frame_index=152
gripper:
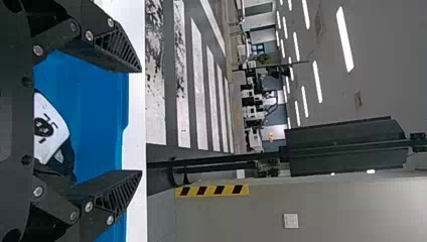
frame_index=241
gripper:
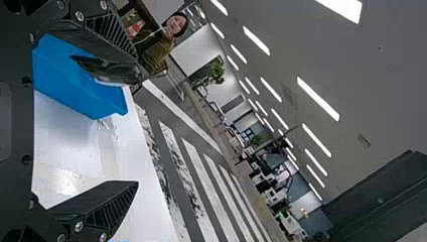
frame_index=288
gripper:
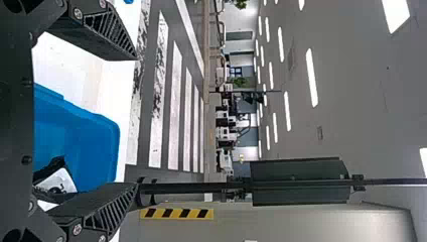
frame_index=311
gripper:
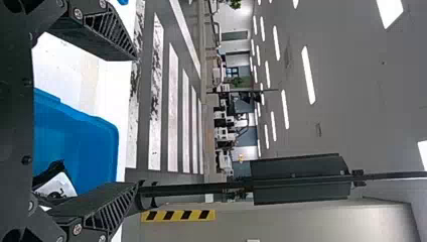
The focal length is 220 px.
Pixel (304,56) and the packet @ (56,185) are 5.1 m apart.
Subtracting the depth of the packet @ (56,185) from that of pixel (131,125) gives 1.9 m.
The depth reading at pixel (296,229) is 2.1 m.
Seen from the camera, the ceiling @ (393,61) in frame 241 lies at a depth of 2.3 m.
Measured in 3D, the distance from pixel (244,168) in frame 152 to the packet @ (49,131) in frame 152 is 2.2 m.
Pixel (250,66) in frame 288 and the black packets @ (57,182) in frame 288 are 8.3 m apart.
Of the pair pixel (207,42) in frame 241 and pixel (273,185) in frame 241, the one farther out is pixel (273,185) in frame 241.
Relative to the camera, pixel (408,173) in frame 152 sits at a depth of 2.1 m.
